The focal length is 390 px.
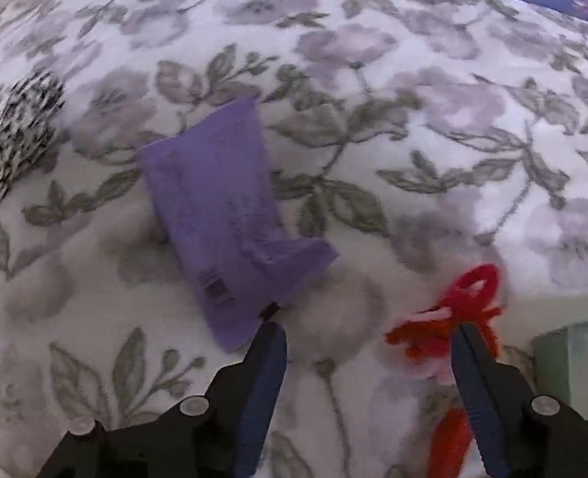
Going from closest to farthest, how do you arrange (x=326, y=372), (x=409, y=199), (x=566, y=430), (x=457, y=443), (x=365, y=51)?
(x=566, y=430) < (x=457, y=443) < (x=326, y=372) < (x=409, y=199) < (x=365, y=51)

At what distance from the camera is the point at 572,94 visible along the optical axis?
22.4 centimetres

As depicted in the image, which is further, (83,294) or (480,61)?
(480,61)

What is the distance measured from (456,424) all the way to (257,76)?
0.702 feet

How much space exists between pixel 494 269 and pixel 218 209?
12.5 cm

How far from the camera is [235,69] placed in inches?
8.97

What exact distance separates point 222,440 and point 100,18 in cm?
32.6

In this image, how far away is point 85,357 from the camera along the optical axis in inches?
6.31

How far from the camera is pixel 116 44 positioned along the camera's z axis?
0.243 metres

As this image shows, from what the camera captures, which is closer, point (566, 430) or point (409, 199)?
point (566, 430)

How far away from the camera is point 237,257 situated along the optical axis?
154 mm

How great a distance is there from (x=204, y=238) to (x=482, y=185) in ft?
0.475

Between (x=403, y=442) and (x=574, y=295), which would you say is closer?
(x=403, y=442)

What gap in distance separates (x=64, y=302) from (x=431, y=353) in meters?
0.173

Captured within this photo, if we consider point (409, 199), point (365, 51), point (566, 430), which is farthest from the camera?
point (365, 51)

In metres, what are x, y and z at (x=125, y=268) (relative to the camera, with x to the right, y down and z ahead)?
(-0.082, 0.014, 0.176)

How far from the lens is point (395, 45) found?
0.237 m

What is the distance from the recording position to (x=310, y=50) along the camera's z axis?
0.769 ft

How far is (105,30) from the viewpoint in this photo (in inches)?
9.94

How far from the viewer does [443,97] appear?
0.201 m

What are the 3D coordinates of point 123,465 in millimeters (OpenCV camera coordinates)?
(-39, 48, 68)

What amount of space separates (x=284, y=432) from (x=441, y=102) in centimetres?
18.8

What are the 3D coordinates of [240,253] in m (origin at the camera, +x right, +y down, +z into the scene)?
(-0.021, 0.006, 0.153)
